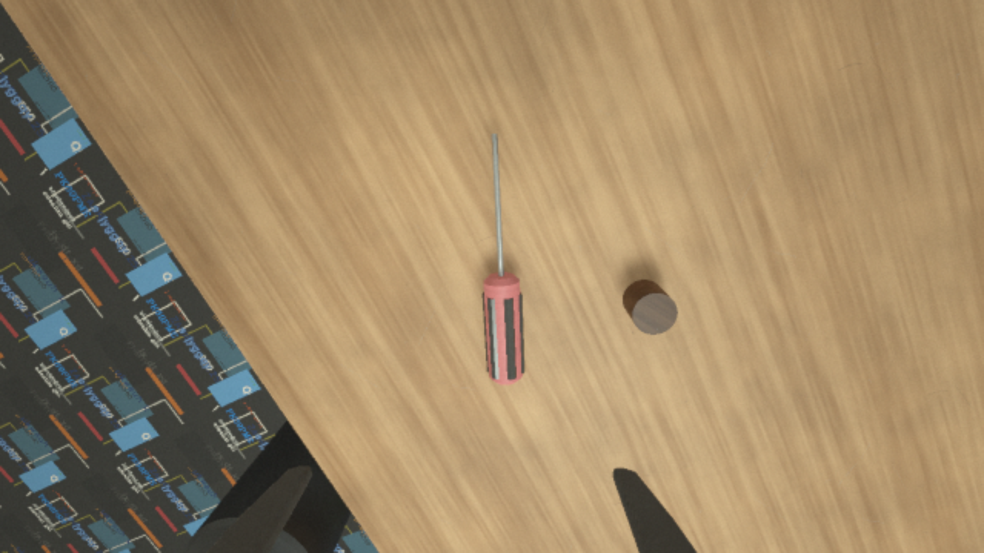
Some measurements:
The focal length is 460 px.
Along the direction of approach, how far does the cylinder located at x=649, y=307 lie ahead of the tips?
Close to 11.1 cm.
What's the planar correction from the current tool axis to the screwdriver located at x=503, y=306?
About 1.4 cm right and 1.0 cm up.
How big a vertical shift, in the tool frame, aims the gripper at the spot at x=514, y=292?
Roughly 1.7 cm up.
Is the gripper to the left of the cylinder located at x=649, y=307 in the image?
yes
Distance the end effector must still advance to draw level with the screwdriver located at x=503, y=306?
11.7 cm forward.
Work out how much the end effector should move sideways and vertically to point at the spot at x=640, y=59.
7.9 cm right and 13.1 cm up to line up with the spot at x=640, y=59.
